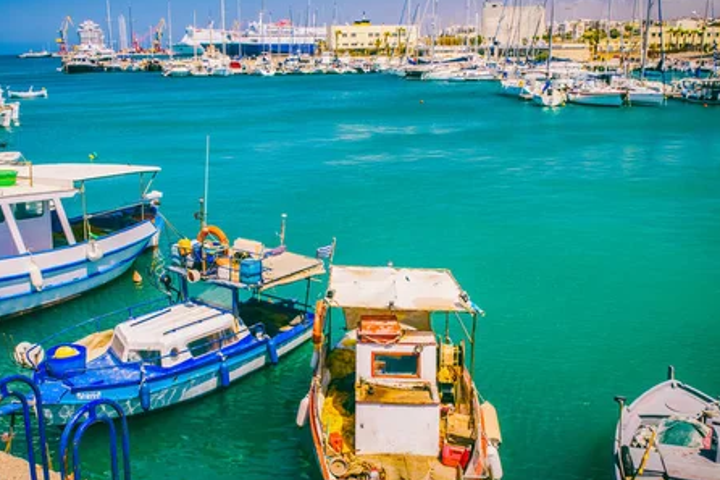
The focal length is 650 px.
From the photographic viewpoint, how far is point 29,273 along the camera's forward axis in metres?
21.1

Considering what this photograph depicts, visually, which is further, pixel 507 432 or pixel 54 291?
pixel 54 291

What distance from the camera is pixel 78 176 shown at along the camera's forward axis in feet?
78.0

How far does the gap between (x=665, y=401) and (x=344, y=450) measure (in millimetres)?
7485

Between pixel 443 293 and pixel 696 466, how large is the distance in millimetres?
5759

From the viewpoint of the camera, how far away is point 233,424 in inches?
629

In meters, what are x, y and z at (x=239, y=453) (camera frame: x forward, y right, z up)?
(14.86, -2.80, -4.96)

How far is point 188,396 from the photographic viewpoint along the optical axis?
1615 cm

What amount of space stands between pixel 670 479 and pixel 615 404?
5913mm

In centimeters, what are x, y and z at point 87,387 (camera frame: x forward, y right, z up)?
(1436, -621, -335)

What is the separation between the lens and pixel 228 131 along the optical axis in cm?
7236

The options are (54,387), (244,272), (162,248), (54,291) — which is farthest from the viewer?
(162,248)

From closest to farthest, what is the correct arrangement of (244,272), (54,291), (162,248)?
(244,272) < (54,291) < (162,248)

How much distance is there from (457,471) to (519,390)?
7548 mm

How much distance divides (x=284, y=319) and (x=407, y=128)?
2288 inches

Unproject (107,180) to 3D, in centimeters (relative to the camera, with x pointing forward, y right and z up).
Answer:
(4698, -1868, 442)

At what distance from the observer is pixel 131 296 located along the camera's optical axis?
24459 mm

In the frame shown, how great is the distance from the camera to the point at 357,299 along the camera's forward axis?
14358 mm

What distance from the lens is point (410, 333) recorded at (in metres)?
14.0

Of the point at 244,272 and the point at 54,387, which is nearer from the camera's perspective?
the point at 54,387

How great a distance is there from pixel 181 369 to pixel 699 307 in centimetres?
1911

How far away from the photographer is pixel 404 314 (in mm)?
14990

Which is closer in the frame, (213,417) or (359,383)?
(359,383)
